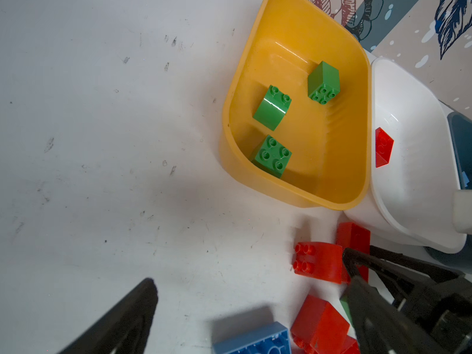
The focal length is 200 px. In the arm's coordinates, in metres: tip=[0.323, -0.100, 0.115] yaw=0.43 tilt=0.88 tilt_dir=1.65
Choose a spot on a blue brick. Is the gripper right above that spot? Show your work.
Blue brick: at (266, 339)
Where the gripper would land: (205, 269)
Error right in the image ≈ 0.052 m
Error up in the image ≈ -0.054 m
Image right, in the arm's axes = (cos(yaw), sin(yaw)) = (cos(0.43), sin(0.43)) = (0.909, 0.417)
Image up, in the arm's axes = (-sin(yaw), cos(yaw)) = (-0.417, 0.909)
Move = error right * image right + error up * image up = 0.052 * (0.909, 0.417) + (-0.054) * (-0.417, 0.909) = (0.070, -0.027) m
New position = tip + move = (0.323, -0.100) + (0.070, -0.027) = (0.393, -0.127) m
Length of the move = sqrt(0.070^2 + (-0.027)^2) = 0.075 m
Lined up (within 0.02 m)? 0.075 >= 0.02, so no
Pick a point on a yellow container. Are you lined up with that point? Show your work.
Yellow container: at (296, 37)
Where the gripper would land: (205, 269)
Error right in the image ≈ 0.105 m
Error up in the image ≈ 0.286 m
Image right, in the arm's axes = (cos(yaw), sin(yaw)) = (cos(0.43), sin(0.43)) = (0.909, 0.417)
Image up, in the arm's axes = (-sin(yaw), cos(yaw)) = (-0.417, 0.909)
Move = error right * image right + error up * image up = 0.105 * (0.909, 0.417) + 0.286 * (-0.417, 0.909) = (-0.024, 0.304) m
New position = tip + move = (0.323, -0.100) + (-0.024, 0.304) = (0.299, 0.204) m
Length of the move = sqrt((-0.024)^2 + 0.304^2) = 0.305 m
Lined up (within 0.02 m)? 0.305 >= 0.02, so no
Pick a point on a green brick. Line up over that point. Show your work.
Green brick: at (324, 86)
Where the gripper would land: (205, 269)
Error right in the image ≈ 0.140 m
Error up in the image ≈ 0.212 m
Image right, in the arm's axes = (cos(yaw), sin(yaw)) = (cos(0.43), sin(0.43)) = (0.909, 0.417)
Image up, in the arm's axes = (-sin(yaw), cos(yaw)) = (-0.417, 0.909)
Move = error right * image right + error up * image up = 0.140 * (0.909, 0.417) + 0.212 * (-0.417, 0.909) = (0.039, 0.251) m
New position = tip + move = (0.323, -0.100) + (0.039, 0.251) = (0.362, 0.151) m
Length of the move = sqrt(0.039^2 + 0.251^2) = 0.254 m
Lined up before moving (within 0.02 m)? 0.254 >= 0.02, so no
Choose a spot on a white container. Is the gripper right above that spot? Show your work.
White container: at (404, 209)
Where the gripper would land: (205, 269)
Error right in the image ≈ 0.302 m
Error up in the image ≈ 0.067 m
Image right, in the arm's axes = (cos(yaw), sin(yaw)) = (cos(0.43), sin(0.43)) = (0.909, 0.417)
Image up, in the arm's axes = (-sin(yaw), cos(yaw)) = (-0.417, 0.909)
Move = error right * image right + error up * image up = 0.302 * (0.909, 0.417) + 0.067 * (-0.417, 0.909) = (0.247, 0.187) m
New position = tip + move = (0.323, -0.100) + (0.247, 0.187) = (0.570, 0.087) m
Length of the move = sqrt(0.247^2 + 0.187^2) = 0.310 m
Lined up (within 0.02 m)? 0.310 >= 0.02, so no
